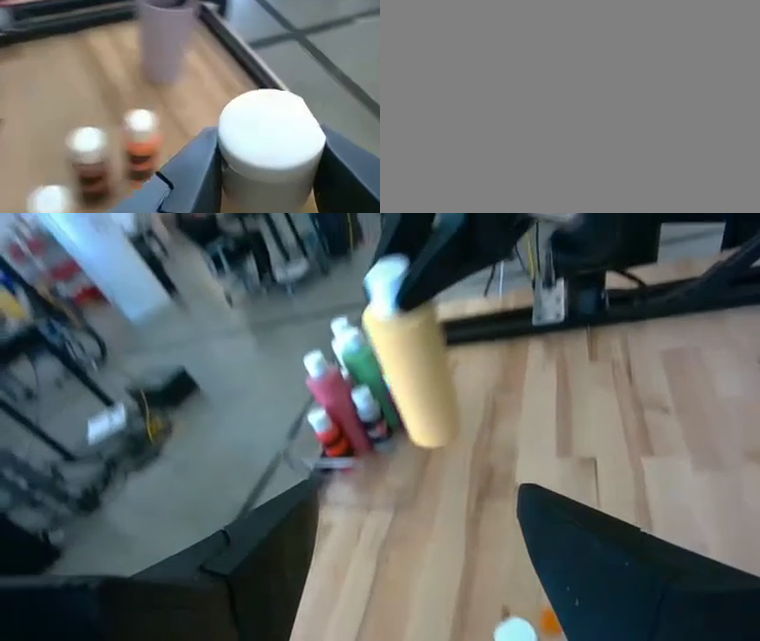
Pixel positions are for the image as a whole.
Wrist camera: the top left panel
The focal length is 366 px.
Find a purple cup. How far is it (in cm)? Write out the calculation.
Position in the image: (162, 26)
Edges: (141, 34), (193, 27)
Apparent span = sqrt((193 - 141)^2 + (34 - 27)^2) = 52 px
Physical span: about 6.7 cm
Depth = focal length * physical span / apparent span = 366 * 6.7 / 52 = 47.2 cm
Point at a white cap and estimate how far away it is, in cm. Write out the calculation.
Position in the image: (268, 145)
Edges: (224, 160), (323, 148)
Apparent span = sqrt((323 - 224)^2 + (160 - 148)^2) = 100 px
Physical span: about 2.4 cm
Depth = focal length * physical span / apparent span = 366 * 2.4 / 100 = 8.8 cm
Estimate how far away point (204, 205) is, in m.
0.07
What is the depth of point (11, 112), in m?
0.44
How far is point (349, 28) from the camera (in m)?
2.29
